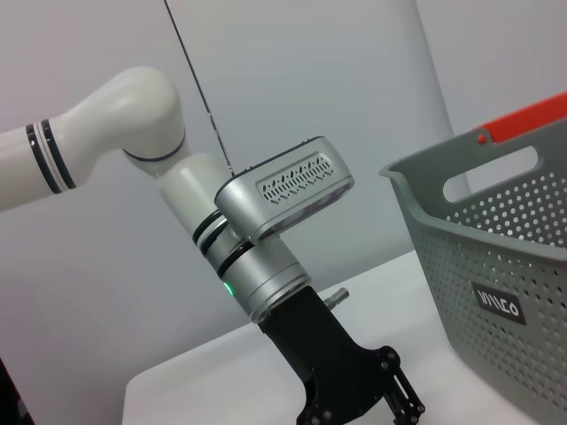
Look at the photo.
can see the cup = No.
further back: the spot at (419, 222) or the spot at (1, 39) = spot at (1, 39)
depth reading for the bin at (496, 266) (cm) = 35.6
